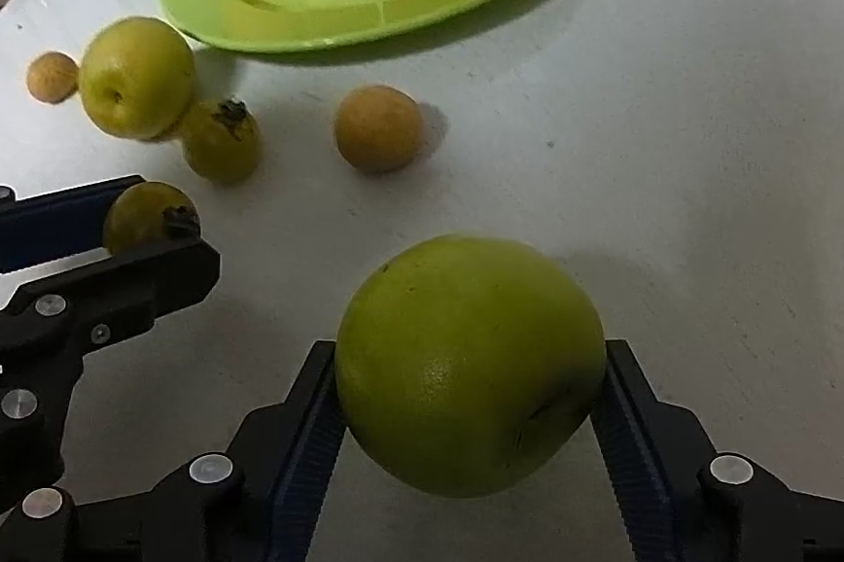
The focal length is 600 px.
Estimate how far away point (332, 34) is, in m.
0.215
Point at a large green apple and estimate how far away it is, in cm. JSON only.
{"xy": [469, 346], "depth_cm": 8.7}
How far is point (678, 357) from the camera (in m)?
0.150
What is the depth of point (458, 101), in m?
0.214
